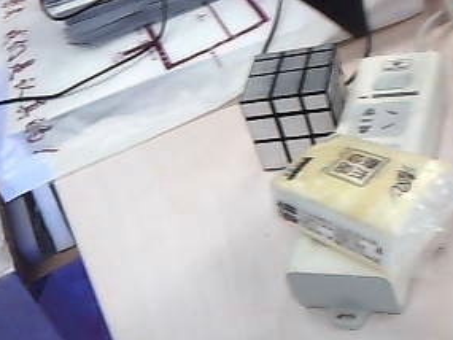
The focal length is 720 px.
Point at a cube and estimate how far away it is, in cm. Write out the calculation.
Position in the image: (291, 99)
Opposite edges: (245, 116), (344, 98)
Size in the image = sqrt((344 - 245)^2 + (116 - 98)^2) = 101 px
Physical size ≈ 6.3 cm
Distance = focal length * physical size / size in the image = 720 * 6.3 / 101 = 44.9 cm
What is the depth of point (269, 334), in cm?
37.7
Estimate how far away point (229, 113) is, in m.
0.554
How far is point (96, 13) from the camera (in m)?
0.642
